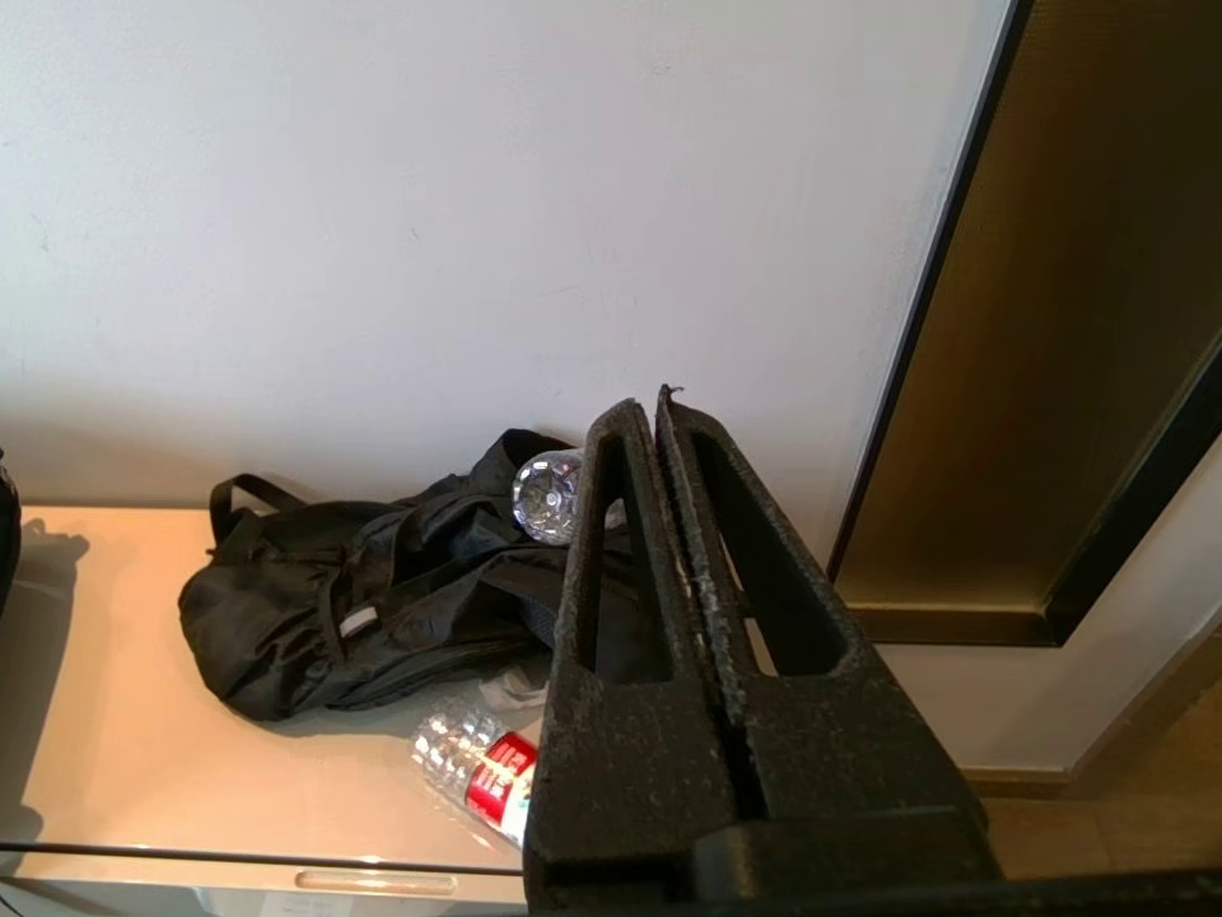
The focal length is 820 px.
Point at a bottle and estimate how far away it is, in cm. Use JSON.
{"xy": [472, 755], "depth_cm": 62.0}
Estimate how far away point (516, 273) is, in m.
0.650
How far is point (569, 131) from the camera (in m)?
0.563
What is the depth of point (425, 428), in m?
0.786
